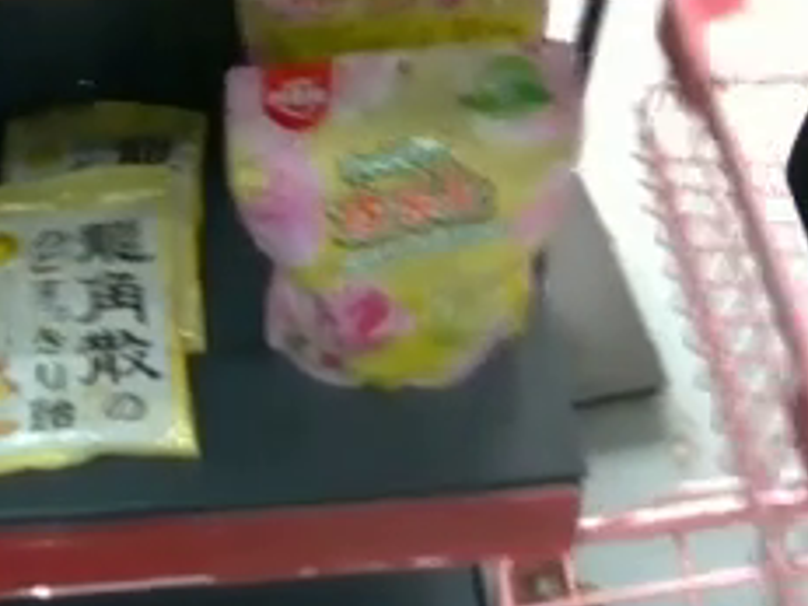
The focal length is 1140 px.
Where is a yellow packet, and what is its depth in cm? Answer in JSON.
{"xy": [71, 390], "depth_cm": 65.7}
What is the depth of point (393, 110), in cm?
56.0
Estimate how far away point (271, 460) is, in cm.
66.9
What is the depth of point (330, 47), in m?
0.587
